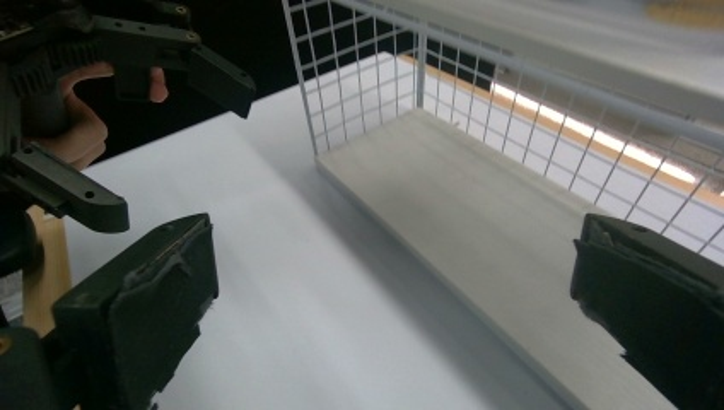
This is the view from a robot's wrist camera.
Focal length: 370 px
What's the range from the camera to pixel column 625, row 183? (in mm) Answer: 355 mm
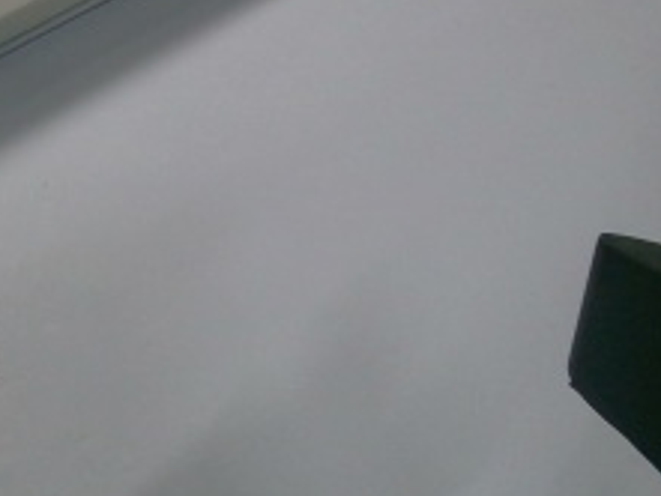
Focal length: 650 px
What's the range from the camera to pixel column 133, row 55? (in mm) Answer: 234 mm
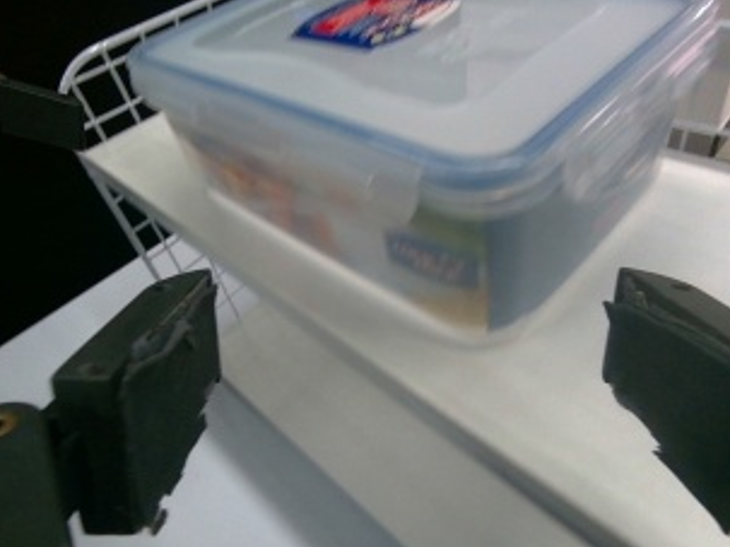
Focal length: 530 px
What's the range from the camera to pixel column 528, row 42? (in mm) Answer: 155 mm
